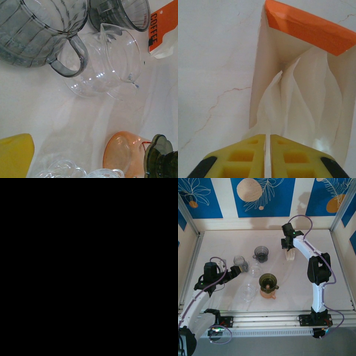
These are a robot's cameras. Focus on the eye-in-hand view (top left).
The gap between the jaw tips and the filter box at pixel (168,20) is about 0.426 m.
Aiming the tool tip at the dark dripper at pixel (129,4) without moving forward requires 0.042 m right and 0.073 m up.
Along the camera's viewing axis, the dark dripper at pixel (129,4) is 0.322 m out.
